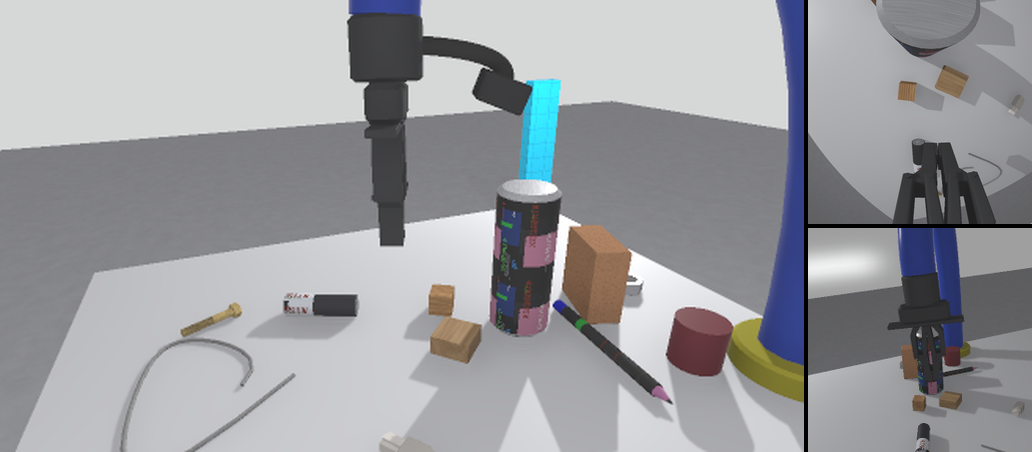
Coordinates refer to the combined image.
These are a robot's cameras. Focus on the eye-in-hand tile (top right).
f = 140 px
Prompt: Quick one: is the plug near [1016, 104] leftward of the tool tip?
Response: no

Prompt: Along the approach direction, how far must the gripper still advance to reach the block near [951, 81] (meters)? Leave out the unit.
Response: 0.073

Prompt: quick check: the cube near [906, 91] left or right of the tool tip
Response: left

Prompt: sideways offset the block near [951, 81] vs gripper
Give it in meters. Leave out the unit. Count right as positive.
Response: +0.022

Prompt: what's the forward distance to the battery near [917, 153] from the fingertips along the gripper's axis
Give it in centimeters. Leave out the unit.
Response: 6.4

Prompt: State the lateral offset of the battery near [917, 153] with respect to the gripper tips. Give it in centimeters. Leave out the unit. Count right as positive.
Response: -2.4

